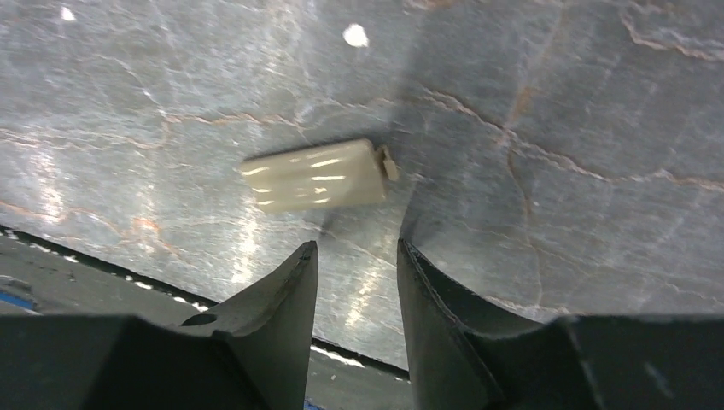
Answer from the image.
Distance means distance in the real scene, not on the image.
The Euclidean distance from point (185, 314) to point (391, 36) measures 18.4cm.
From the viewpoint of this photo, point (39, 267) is 20.8cm away.
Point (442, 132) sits 12.2cm from the camera.
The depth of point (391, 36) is 10.8cm.
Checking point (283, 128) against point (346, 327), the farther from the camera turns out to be point (346, 327).
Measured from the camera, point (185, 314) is 20.7cm away.
